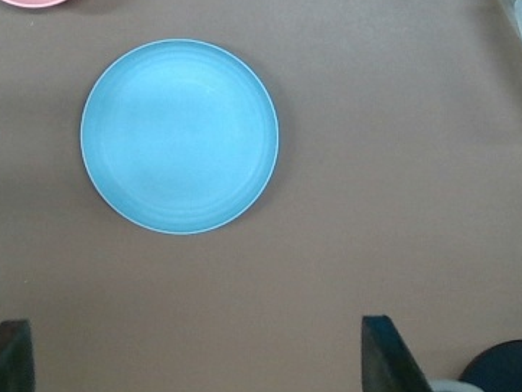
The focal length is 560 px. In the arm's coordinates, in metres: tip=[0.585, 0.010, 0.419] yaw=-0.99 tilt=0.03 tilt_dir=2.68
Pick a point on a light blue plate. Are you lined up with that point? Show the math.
Light blue plate: pixel (179, 137)
Going straight down, the gripper lands at: (230, 127)
Offset right in the picture ≈ -0.053 m
Offset up in the picture ≈ -0.011 m
Picture right, in the arm's axes = (cos(yaw), sin(yaw)) = (cos(-0.99), sin(-0.99)) = (0.549, -0.836)
Picture up, in the arm's axes = (-sin(yaw), cos(yaw)) = (0.836, 0.549)
Move = offset right · picture right + offset up · picture up = -0.053 · (0.549, -0.836) + (-0.011) · (0.836, 0.549) = (-0.038, 0.038) m
Target = tip + move = (0.585, 0.010) + (-0.038, 0.038) = (0.547, 0.048) m
Length of the move = √((-0.038)² + 0.038²) = 0.054 m
Lined up (within 0.02 m)? 0.054 ≥ 0.02, so no
